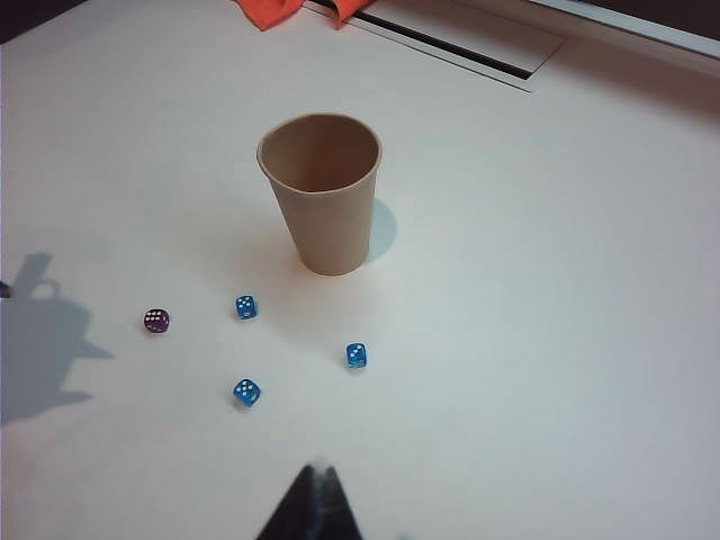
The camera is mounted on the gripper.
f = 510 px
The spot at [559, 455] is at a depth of 288 mm.
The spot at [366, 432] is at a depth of 300 mm.
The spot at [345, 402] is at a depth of 312 mm.
